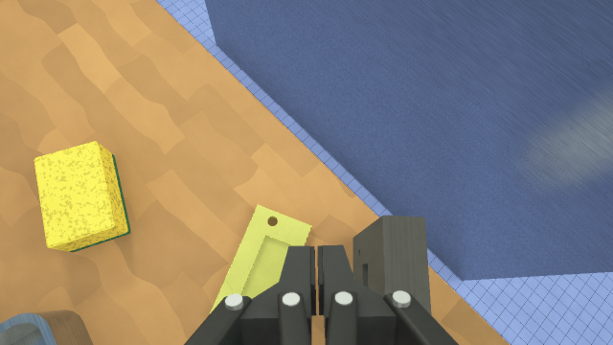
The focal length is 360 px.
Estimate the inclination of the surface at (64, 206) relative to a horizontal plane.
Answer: 0°.
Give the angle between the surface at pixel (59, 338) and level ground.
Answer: 89°.
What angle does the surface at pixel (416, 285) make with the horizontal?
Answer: 0°.
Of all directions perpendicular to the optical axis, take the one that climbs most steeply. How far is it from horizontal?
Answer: 19°.
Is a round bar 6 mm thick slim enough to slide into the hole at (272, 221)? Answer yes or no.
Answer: Yes.
